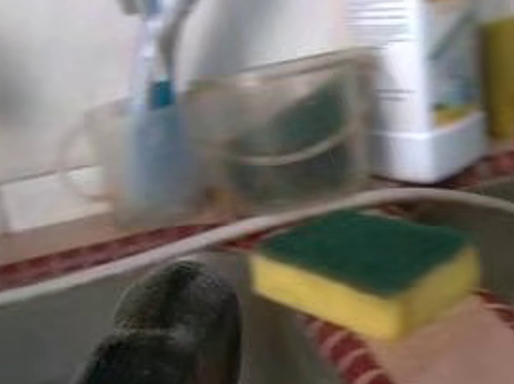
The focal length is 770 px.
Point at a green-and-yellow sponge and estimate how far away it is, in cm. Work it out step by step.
Pixel: (368, 274)
Edge pixels: (253, 253), (468, 294)
Size in pixels = √((468 − 253)² + (294 − 253)²) = 219 px
Real size ≈ 11.1 cm
Distance = focal length × real size / size in pixels = 770 × 11.1 / 219 = 39.0 cm
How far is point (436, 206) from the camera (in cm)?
52.2
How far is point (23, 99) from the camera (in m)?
0.526
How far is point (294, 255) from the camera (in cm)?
38.6
